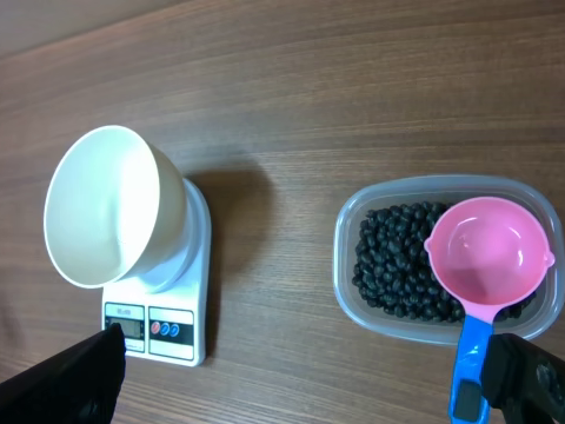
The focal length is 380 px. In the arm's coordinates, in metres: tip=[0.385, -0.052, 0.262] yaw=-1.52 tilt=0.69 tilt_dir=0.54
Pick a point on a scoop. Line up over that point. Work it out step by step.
Scoop: at (485, 245)
Where the gripper would land: (413, 302)
Error right in the image ≈ 0.054 m
Error up in the image ≈ 0.042 m
Image right, in the arm's axes = (cos(yaw), sin(yaw)) = (cos(-1.52), sin(-1.52)) = (0.051, -0.999)
Image up, in the arm's axes = (-sin(yaw), cos(yaw)) = (0.999, 0.051)
Move = error right × image right + error up × image up = 0.054 × (0.051, -0.999) + 0.042 × (0.999, 0.051) = (0.045, -0.052) m
Target = tip + move = (0.385, -0.052) + (0.045, -0.052) = (0.430, -0.104) m
Length of the move = √(0.045² + (-0.052)²) = 0.069 m
Lined up before moving (within 0.02 m)? 0.069 ≥ 0.02, so no
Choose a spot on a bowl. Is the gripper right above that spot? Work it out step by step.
Bowl: at (449, 189)
Where the gripper would land: (413, 302)
Error right in the image ≈ 0.031 m
Error up in the image ≈ 0.085 m
Image right, in the arm's axes = (cos(yaw), sin(yaw)) = (cos(-1.52), sin(-1.52)) = (0.051, -0.999)
Image up, in the arm's axes = (-sin(yaw), cos(yaw)) = (0.999, 0.051)
Move = error right × image right + error up × image up = 0.031 × (0.051, -0.999) + 0.085 × (0.999, 0.051) = (0.086, -0.027) m
Target = tip + move = (0.385, -0.052) + (0.086, -0.027) = (0.471, -0.079) m
Length of the move = √(0.086² + (-0.027)²) = 0.090 m
Lined up (within 0.02 m)? 0.090 ≥ 0.02, so no
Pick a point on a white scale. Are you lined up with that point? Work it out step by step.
White scale: at (155, 302)
Where the gripper would land: (413, 302)
Error right in the image ≈ -0.292 m
Error up in the image ≈ -0.011 m
Image right, in the arm's axes = (cos(yaw), sin(yaw)) = (cos(-1.52), sin(-1.52)) = (0.051, -0.999)
Image up, in the arm's axes = (-sin(yaw), cos(yaw)) = (0.999, 0.051)
Move = error right × image right + error up × image up = -0.292 × (0.051, -0.999) + (-0.011) × (0.999, 0.051) = (-0.026, 0.291) m
Target = tip + move = (0.385, -0.052) + (-0.026, 0.291) = (0.359, 0.239) m
Length of the move = √((-0.026)² + 0.291²) = 0.292 m
Lined up (within 0.02 m)? 0.292 ≥ 0.02, so no
